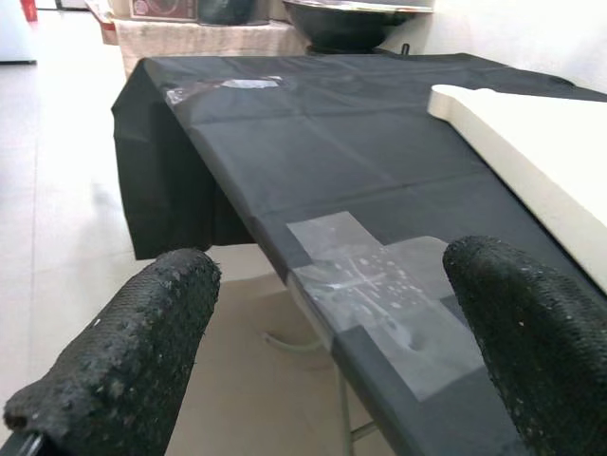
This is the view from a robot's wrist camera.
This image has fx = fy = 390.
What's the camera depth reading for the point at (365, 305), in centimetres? 22.8
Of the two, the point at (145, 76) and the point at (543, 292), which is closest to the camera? point at (543, 292)
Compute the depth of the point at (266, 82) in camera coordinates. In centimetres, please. 57.7
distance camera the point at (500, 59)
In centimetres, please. 100.3
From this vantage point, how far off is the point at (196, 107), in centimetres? 47.0
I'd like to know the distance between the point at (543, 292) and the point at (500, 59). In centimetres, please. 113.7
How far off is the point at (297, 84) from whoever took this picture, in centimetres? 60.0
